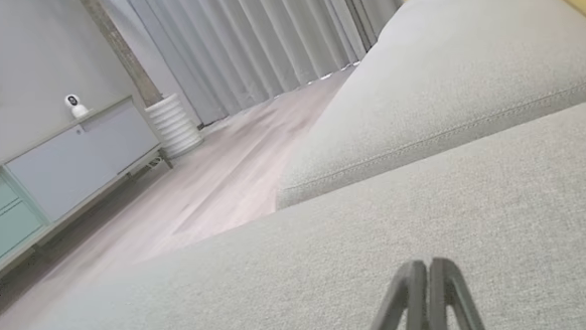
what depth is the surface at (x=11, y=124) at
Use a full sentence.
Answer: Along the camera's viewing axis, the surface at (x=11, y=124) is 9.8 ft out.
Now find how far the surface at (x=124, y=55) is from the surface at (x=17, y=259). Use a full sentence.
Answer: The distance from the surface at (x=17, y=259) to the surface at (x=124, y=55) is 5.7 ft.
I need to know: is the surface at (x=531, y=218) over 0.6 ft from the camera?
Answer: yes
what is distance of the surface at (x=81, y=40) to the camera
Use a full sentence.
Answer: The camera depth at the surface at (x=81, y=40) is 11.9 ft.
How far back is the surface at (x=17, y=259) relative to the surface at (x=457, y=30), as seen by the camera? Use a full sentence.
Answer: The camera's distance to the surface at (x=17, y=259) is greater than its distance to the surface at (x=457, y=30) by 4.6 ft.
